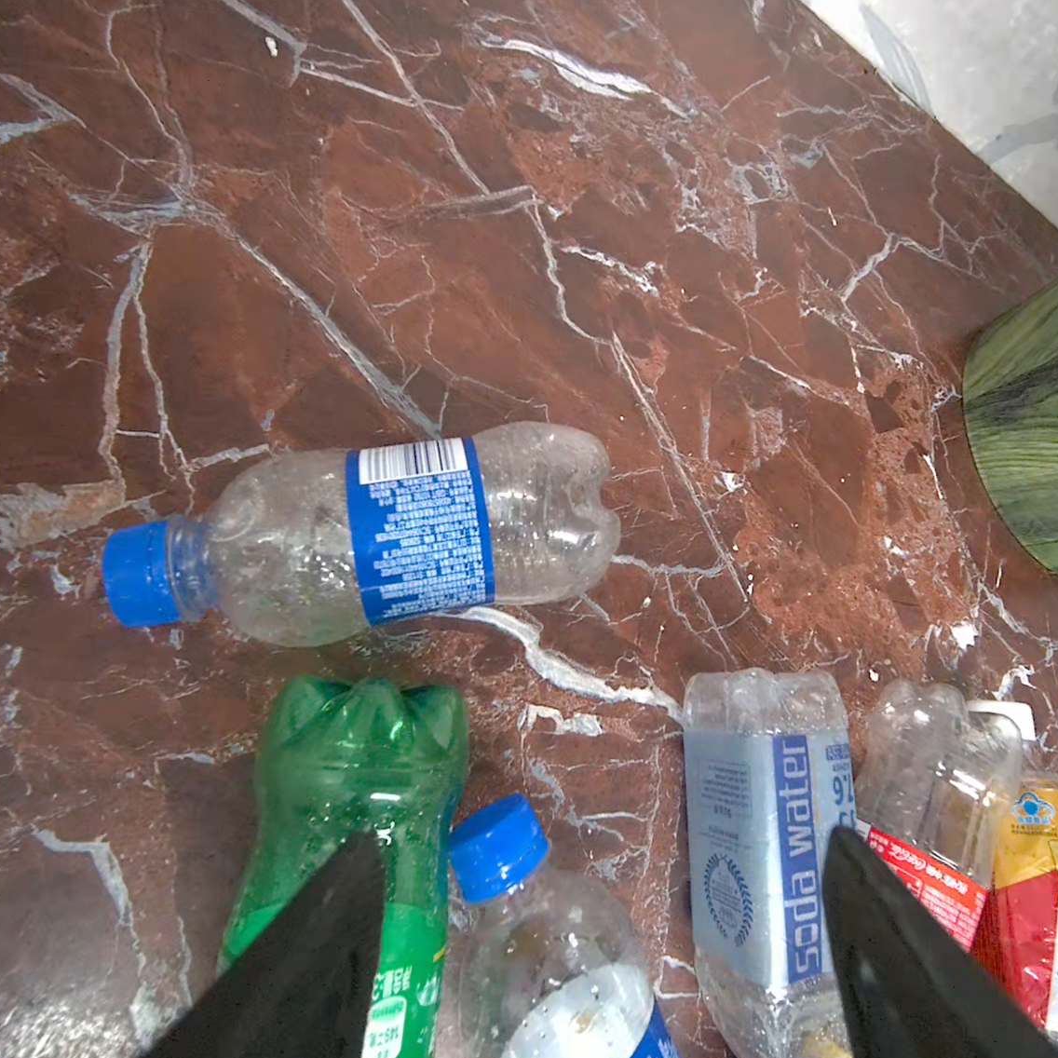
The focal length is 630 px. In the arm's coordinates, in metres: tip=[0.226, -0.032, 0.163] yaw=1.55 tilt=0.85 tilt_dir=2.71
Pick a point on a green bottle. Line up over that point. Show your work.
Green bottle: pixel (365, 748)
Spot straight below the gripper: (445, 794)
Gap right in the image ≈ -0.024 m
Gap up in the image ≈ 0.012 m
Image right, in the arm's axes = (cos(yaw), sin(yaw)) = (cos(1.55), sin(1.55)) = (0.021, 1.000)
Image up, in the arm's axes = (-sin(yaw), cos(yaw)) = (-1.000, 0.021)
Move = gap right · image right + gap up · image up = -0.024 · (0.021, 1.000) + 0.012 · (-1.000, 0.021) = (-0.013, -0.024) m
New position = tip + move = (0.226, -0.032) + (-0.013, -0.024) = (0.213, -0.056) m
Length of the move = √((-0.013)² + (-0.024)²) = 0.027 m
Lined up before moving (within 0.02 m)? 0.027 ≥ 0.02, so no
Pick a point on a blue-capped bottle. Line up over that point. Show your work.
Blue-capped bottle: pixel (340, 542)
Spot straight below the gripper: (445, 794)
Gap right in the image ≈ -0.036 m
Gap up in the image ≈ 0.067 m
Image right, in the arm's axes = (cos(yaw), sin(yaw)) = (cos(1.55), sin(1.55)) = (0.021, 1.000)
Image up, in the arm's axes = (-sin(yaw), cos(yaw)) = (-1.000, 0.021)
Move = gap right · image right + gap up · image up = -0.036 · (0.021, 1.000) + 0.067 · (-1.000, 0.021) = (-0.068, -0.035) m
New position = tip + move = (0.226, -0.032) + (-0.068, -0.035) = (0.158, -0.067) m
Length of the move = √((-0.068)² + (-0.035)²) = 0.076 m
Lined up before moving (within 0.02 m)? 0.076 ≥ 0.02, so no
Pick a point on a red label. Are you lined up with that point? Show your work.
Red label: pixel (936, 883)
Spot straight below the gripper: (445, 794)
Gap right in the image ≈ 0.194 m
Gap up in the image ≈ -0.039 m
Image right, in the arm's axes = (cos(yaw), sin(yaw)) = (cos(1.55), sin(1.55)) = (0.021, 1.000)
Image up, in the arm's axes = (-sin(yaw), cos(yaw)) = (-1.000, 0.021)
Move = gap right · image right + gap up · image up = 0.194 · (0.021, 1.000) + (-0.039) · (-1.000, 0.021) = (0.043, 0.193) m
New position = tip + move = (0.226, -0.032) + (0.043, 0.193) = (0.269, 0.161) m
Length of the move = √(0.043² + 0.193²) = 0.198 m
Lined up (within 0.02 m)? 0.198 ≥ 0.02, so no
